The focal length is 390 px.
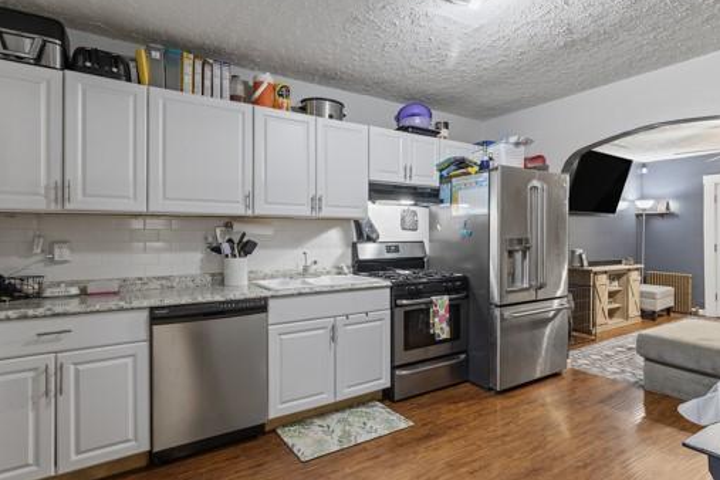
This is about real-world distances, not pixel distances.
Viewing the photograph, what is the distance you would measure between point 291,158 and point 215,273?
1.03 m

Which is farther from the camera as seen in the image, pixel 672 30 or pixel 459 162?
pixel 459 162

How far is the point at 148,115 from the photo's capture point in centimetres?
247

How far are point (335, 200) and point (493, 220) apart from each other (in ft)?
4.26

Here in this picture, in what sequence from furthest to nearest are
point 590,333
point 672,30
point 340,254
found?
point 590,333 → point 340,254 → point 672,30

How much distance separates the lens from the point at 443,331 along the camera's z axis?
10.6 feet

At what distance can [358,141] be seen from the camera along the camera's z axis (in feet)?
10.7

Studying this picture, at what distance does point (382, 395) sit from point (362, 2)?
272cm

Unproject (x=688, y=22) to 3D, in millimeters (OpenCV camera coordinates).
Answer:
(2046, -1359, 2355)

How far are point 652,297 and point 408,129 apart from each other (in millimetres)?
4928

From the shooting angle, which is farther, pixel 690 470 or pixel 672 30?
pixel 672 30

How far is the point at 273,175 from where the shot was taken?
114 inches

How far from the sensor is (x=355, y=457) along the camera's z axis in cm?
229

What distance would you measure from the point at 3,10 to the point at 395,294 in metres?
2.85

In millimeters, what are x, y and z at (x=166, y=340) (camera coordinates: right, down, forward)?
(-1070, 557, 2236)

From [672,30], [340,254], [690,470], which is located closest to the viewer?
[690,470]

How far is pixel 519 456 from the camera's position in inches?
88.9

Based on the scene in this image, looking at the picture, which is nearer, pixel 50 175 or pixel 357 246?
pixel 50 175

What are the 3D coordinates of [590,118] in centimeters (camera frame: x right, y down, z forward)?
(215, -113, 356)

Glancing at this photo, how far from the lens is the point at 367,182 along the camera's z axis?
3.29 m

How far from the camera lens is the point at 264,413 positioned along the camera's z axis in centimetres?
253

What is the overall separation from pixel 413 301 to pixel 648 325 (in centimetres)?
445

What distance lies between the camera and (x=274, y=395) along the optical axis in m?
2.58
